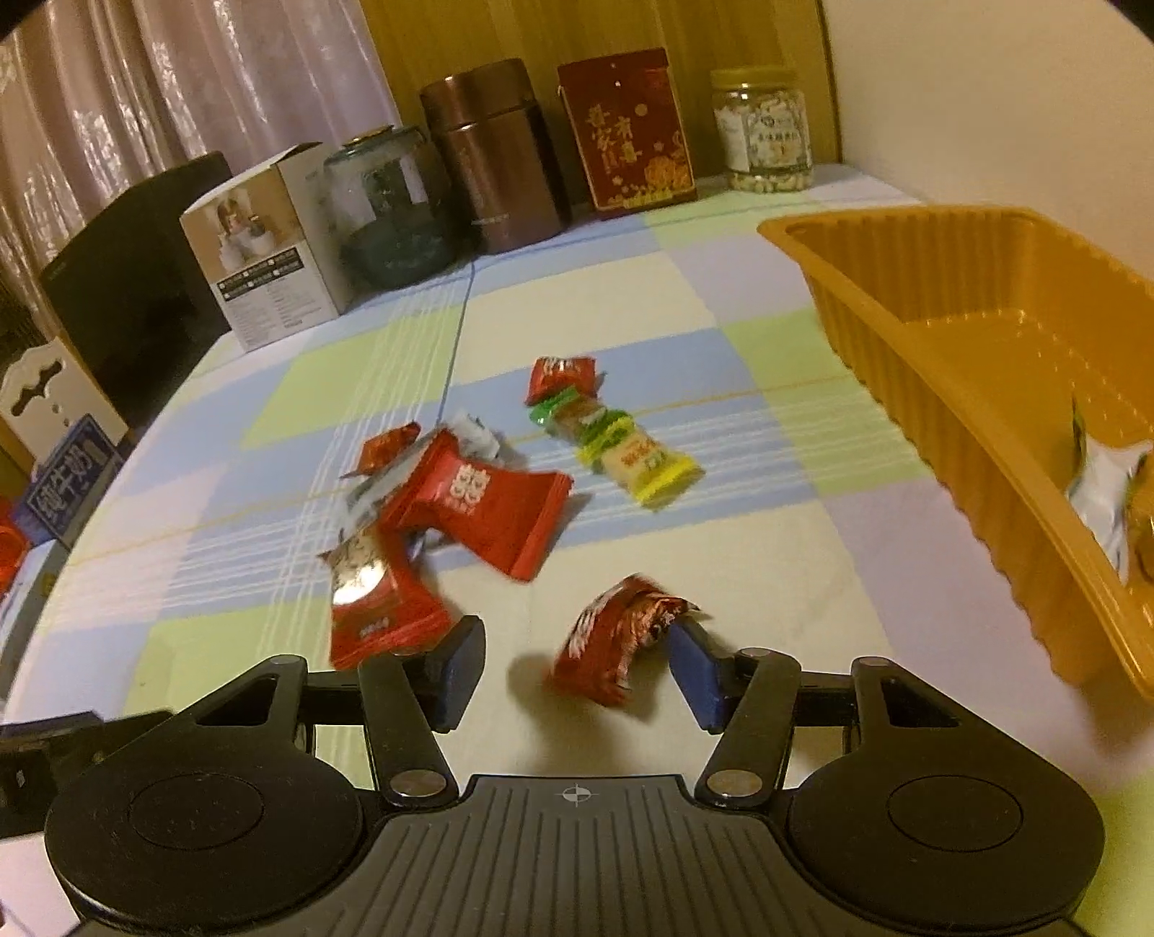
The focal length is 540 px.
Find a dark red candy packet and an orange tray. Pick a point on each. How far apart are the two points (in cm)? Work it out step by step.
Dark red candy packet: pixel (550, 375), depth ≈ 27.9 cm
Orange tray: pixel (971, 320), depth ≈ 24.6 cm
Offset across the image ≈ 25.5 cm
Depth offset = 27.9 − 24.6 = 3.3 cm
Total distance = √(offset across the image² + depth offset²) = √(25.5² + 3.3²) = 25.7 cm
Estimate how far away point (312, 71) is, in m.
0.946
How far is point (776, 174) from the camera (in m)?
0.446
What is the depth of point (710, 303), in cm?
32.1
